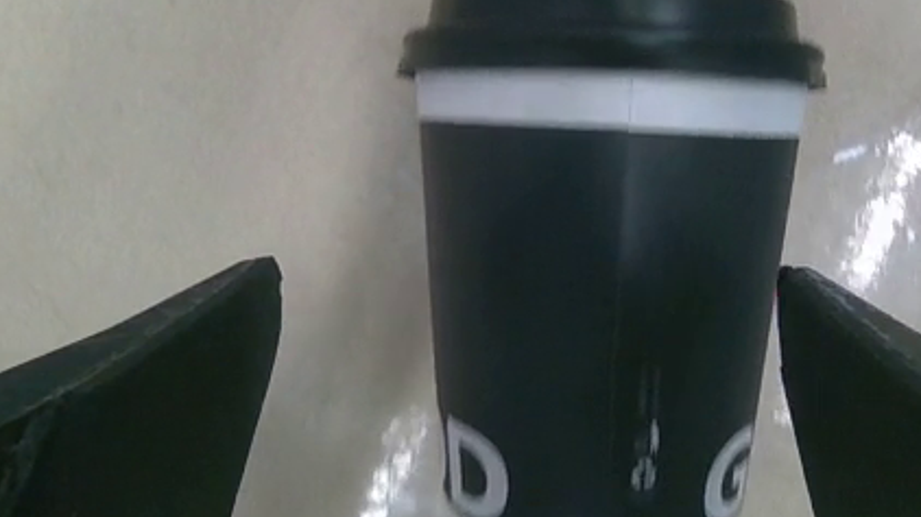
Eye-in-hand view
**Euclidean distance, fingertips → the black lid at (498, 18) in cm? Round it.**
5

